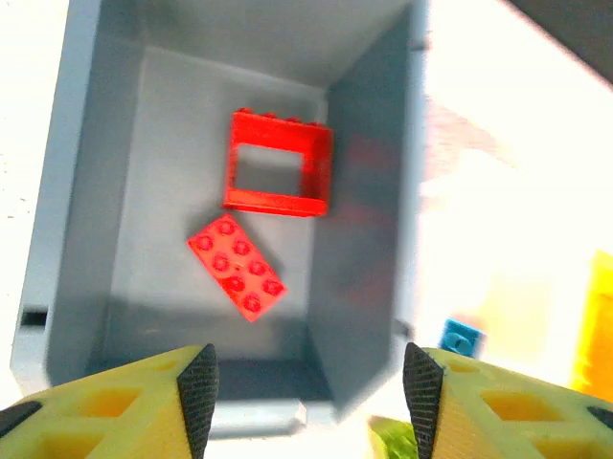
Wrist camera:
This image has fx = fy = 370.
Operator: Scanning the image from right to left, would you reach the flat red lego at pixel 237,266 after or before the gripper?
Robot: After
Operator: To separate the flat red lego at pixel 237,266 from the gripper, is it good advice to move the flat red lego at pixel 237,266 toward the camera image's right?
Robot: No
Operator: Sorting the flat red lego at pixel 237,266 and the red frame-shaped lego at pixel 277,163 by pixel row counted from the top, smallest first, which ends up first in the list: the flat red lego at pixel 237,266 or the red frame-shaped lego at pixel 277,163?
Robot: The red frame-shaped lego
